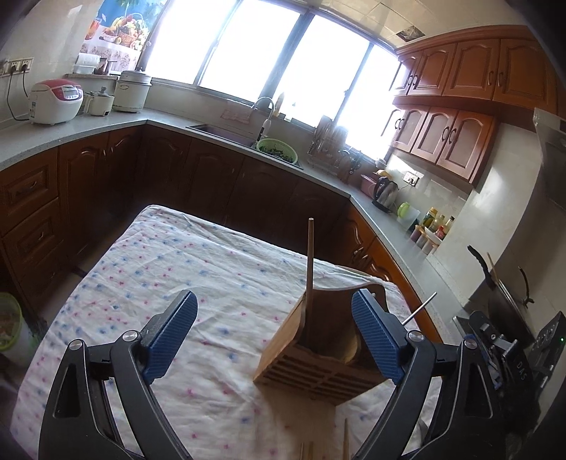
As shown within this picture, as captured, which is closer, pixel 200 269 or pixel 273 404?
pixel 273 404

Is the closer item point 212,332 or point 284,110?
point 212,332

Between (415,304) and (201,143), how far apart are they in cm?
134.3

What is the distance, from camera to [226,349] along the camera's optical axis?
27.5 cm

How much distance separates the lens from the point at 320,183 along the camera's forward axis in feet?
4.33

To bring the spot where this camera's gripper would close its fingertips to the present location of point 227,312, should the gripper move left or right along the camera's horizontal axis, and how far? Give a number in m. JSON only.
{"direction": "left", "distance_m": 0.073}

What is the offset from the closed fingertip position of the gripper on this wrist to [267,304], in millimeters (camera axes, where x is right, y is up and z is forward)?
(-8, -97, 254)

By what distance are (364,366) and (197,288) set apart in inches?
11.07

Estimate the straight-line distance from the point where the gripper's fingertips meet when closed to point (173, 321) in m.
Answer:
0.06

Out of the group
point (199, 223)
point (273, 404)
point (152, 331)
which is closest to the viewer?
point (152, 331)

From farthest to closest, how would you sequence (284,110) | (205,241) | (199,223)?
(284,110), (199,223), (205,241)

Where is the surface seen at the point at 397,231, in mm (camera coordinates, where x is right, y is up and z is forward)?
(708, 4, 1094)

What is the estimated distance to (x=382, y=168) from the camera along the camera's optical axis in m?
1.83

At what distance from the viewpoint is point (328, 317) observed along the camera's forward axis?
24.2 centimetres

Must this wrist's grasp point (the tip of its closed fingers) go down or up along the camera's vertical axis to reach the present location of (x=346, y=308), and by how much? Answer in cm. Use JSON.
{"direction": "down", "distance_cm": 5.4}

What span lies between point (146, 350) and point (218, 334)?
0.26 meters

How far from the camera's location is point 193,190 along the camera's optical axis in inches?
52.98

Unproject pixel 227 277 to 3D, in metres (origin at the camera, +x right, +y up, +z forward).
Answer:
(-0.084, -0.086, 0.400)

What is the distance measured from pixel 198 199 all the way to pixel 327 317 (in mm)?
1304

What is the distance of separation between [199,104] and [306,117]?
37.56 inches

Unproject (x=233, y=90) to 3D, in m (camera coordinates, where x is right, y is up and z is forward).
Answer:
(-0.350, 1.282, 1.662)

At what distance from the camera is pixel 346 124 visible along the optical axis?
1.79 m

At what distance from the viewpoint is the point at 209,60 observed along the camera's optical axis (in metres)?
1.49

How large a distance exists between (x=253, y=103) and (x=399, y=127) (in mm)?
1237

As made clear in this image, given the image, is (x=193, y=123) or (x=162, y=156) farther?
(x=193, y=123)

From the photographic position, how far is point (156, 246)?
386 mm

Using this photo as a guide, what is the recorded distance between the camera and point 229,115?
1.59 metres
